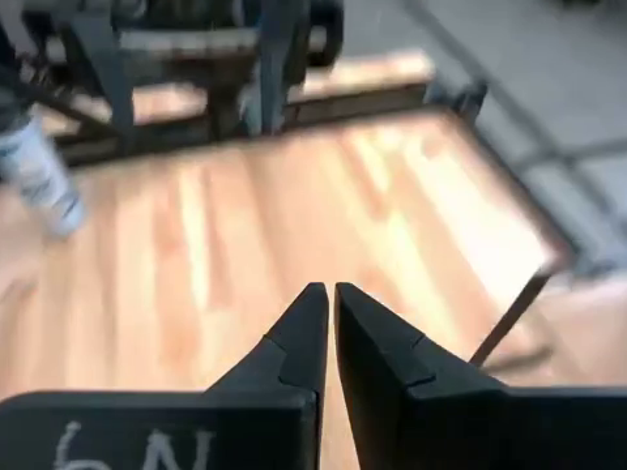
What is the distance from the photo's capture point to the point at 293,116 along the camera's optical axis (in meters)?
0.673

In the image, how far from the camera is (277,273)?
49.8 centimetres

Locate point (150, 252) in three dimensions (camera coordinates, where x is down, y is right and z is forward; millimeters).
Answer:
(22, -199, 511)

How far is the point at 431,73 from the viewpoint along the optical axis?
29.95 inches

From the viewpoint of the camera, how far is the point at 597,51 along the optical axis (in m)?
2.544

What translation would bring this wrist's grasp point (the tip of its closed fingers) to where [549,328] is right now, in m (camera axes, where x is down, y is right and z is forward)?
(0.047, 0.157, 0.190)

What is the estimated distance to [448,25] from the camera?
2736 millimetres

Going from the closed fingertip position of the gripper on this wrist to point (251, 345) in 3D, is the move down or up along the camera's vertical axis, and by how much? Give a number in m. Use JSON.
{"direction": "down", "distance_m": 0.097}

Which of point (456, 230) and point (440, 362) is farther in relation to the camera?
point (456, 230)

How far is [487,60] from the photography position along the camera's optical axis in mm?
2455

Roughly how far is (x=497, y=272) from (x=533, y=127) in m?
1.860

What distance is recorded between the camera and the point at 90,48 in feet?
0.720

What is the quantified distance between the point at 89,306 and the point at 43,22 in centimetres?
32.3

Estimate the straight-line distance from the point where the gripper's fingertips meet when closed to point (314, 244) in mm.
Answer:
417

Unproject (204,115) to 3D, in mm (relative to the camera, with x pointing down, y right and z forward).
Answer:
(-188, -172, 658)

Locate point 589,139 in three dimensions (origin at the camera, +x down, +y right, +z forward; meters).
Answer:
(-0.450, 1.293, 2.017)

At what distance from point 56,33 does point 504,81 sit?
2502mm

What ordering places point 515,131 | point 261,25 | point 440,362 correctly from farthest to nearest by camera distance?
point 515,131 > point 261,25 > point 440,362

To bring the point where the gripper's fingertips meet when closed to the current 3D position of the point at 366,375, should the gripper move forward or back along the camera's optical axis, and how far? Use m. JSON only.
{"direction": "back", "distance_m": 0.033}

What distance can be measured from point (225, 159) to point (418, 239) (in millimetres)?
300

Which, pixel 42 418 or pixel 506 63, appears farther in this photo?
pixel 506 63

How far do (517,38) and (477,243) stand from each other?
2640 millimetres

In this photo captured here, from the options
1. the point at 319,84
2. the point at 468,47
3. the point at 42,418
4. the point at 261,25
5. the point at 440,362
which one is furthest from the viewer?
the point at 468,47

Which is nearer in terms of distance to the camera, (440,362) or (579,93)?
(440,362)

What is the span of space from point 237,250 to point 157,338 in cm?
13.9

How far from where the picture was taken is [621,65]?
2.439 meters

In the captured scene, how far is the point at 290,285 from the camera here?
1.602 ft
